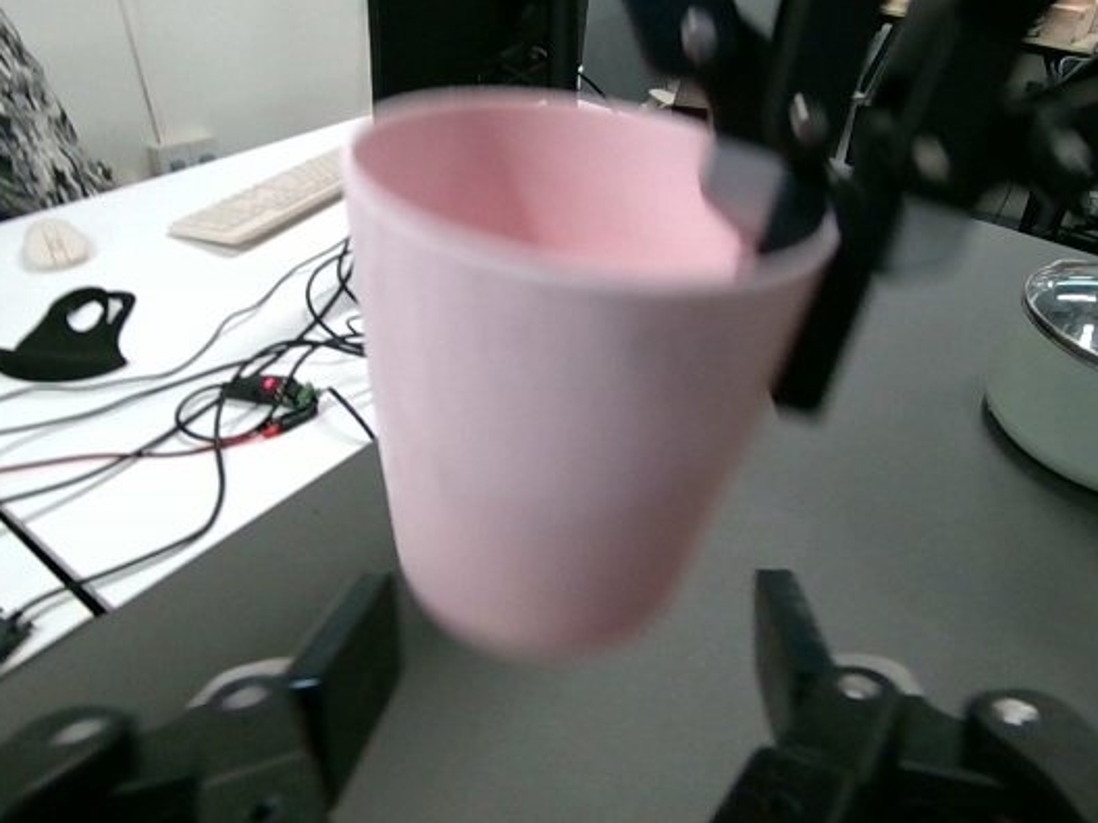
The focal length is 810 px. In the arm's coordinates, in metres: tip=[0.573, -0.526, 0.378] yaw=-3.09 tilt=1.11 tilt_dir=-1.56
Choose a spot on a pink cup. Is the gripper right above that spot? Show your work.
Pink cup: pixel (577, 333)
Going straight down, the gripper lands at: (577, 637)
Error right in the image ≈ -0.002 m
Error up in the image ≈ -0.008 m, after correcting for the viewing angle (in raw pixels, the point is above the landing spot)
Image right, in the arm's axes = (cos(yaw), sin(yaw)) = (cos(-3.09), sin(-3.09)) = (-0.999, -0.052)
Image up, in the arm's axes = (-sin(yaw), cos(yaw)) = (0.052, -0.999)
Move = error right × image right + error up × image up = -0.002 × (-0.999, -0.052) + (-0.008) × (0.052, -0.999) = (0.002, 0.008) m
Goal = tip + move = (0.573, -0.526) + (0.002, 0.008) = (0.575, -0.518) m
Distance to move = √(0.002² + 0.008²) = 0.008 m
Lined up (within 0.02 m)? 0.008 < 0.02, so yes
